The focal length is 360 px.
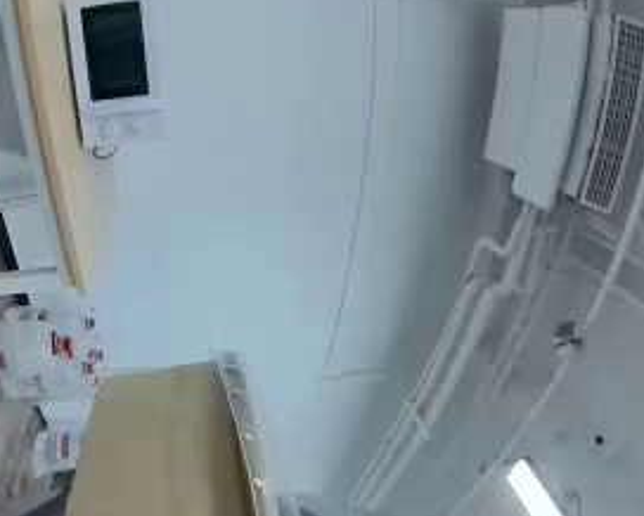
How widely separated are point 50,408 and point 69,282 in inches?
71.38

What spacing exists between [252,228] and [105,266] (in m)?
0.963

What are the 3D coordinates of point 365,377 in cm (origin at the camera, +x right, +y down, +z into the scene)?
(44.0, 107.5, 337.5)

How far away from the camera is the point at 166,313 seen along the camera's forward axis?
228.3 centimetres

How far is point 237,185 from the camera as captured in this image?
214.7 cm

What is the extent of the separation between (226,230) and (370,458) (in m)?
3.426

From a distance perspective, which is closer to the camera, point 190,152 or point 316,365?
point 190,152

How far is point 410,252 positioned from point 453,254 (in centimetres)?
42.5

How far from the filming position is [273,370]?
2904 mm

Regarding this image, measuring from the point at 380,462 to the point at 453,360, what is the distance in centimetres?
147.3

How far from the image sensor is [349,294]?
284.9cm

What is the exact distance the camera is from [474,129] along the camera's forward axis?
2.676m

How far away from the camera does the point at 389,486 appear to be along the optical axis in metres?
3.395

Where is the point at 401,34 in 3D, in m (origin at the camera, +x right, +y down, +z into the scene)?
(0.544, -1.328, 2.210)

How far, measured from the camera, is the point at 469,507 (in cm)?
289.5

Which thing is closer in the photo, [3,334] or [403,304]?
[3,334]

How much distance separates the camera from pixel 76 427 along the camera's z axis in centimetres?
200.6

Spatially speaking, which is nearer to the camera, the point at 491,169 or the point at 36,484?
the point at 36,484

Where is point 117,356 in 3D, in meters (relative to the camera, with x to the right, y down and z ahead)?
(-1.439, 0.697, 2.249)

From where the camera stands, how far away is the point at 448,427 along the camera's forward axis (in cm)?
332.6

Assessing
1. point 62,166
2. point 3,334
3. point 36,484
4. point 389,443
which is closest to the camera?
point 62,166

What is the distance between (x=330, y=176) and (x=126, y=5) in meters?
1.614

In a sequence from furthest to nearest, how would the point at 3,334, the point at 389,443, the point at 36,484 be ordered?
the point at 389,443
the point at 36,484
the point at 3,334
